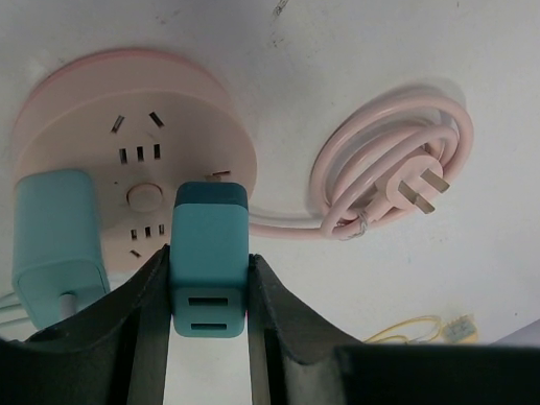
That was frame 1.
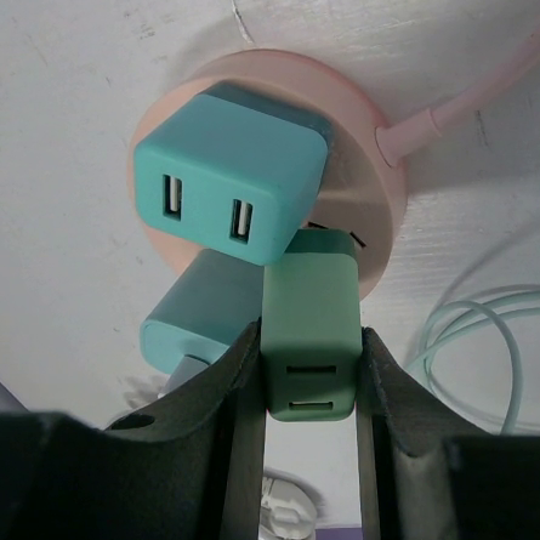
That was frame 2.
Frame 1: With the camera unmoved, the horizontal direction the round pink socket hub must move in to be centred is right.
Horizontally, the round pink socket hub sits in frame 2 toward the right.
